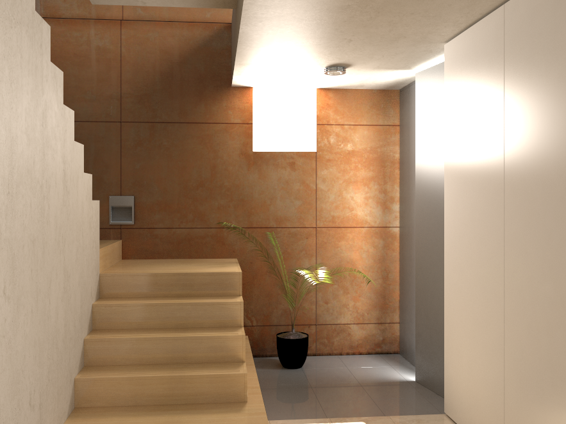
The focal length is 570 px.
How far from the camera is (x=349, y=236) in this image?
541 centimetres

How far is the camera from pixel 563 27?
8.27 ft

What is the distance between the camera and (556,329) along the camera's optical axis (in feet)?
8.55

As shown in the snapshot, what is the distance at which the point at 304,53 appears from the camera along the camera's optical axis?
4.08 meters

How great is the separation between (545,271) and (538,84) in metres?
0.89

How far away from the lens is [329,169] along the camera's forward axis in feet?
17.6

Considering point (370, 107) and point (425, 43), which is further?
point (370, 107)

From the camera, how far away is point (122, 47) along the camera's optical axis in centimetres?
512

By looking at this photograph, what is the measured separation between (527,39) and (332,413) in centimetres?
265

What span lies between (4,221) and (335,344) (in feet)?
12.2

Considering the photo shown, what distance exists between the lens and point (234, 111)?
5.26 m

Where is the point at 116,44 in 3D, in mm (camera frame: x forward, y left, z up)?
(5121, 1514, 1529)

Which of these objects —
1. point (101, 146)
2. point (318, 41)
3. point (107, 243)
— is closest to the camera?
point (318, 41)

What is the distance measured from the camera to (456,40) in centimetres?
364

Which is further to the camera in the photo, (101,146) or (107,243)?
(101,146)

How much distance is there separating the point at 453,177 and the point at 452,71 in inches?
27.0

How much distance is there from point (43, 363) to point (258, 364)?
255 cm

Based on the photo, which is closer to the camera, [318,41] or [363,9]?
[363,9]

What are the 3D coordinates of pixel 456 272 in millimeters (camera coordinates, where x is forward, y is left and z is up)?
(3655, -1105, -385)

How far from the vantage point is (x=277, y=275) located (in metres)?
5.00

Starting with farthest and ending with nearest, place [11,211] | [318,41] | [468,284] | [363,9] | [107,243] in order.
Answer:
[107,243]
[318,41]
[468,284]
[363,9]
[11,211]

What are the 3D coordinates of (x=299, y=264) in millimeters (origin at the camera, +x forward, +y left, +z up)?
(5358, -156, -496)

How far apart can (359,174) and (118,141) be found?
2266mm
